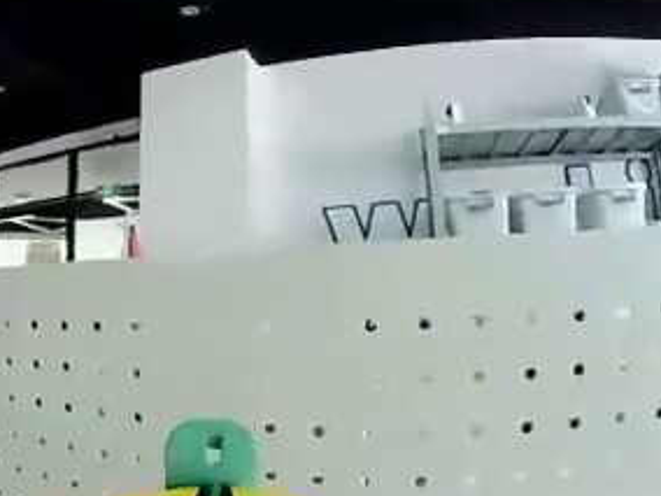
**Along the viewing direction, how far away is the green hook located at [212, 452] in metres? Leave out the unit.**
0.12

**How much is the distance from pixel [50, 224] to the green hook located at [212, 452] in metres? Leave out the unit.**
4.31

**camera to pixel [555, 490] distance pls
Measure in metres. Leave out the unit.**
0.21

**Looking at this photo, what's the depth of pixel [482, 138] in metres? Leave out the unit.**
2.28

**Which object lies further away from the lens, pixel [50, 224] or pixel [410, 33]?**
pixel [50, 224]

